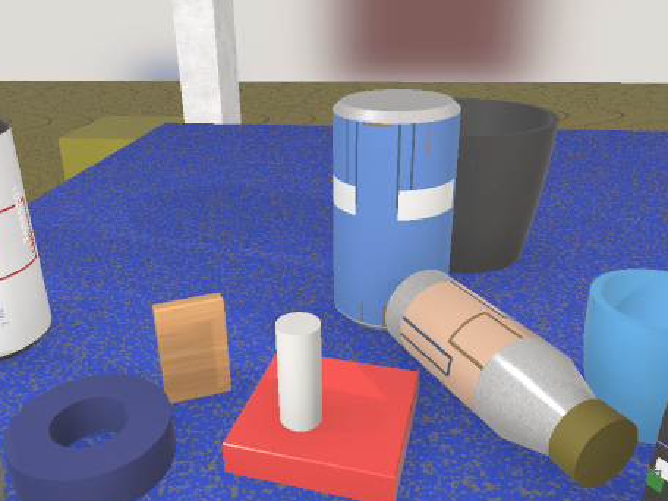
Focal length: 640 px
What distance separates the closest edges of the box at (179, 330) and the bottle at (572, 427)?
About 84 mm.
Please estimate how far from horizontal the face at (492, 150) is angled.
About 87°.
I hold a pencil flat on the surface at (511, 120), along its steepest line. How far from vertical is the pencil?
About 4°.
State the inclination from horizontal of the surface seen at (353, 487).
About 90°.
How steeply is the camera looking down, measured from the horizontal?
About 24°.
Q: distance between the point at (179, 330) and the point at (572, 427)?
About 165 mm.
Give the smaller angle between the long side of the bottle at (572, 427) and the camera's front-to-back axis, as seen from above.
About 26°.
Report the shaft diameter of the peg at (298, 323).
About 18 mm.
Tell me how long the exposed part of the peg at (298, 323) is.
About 45 mm.
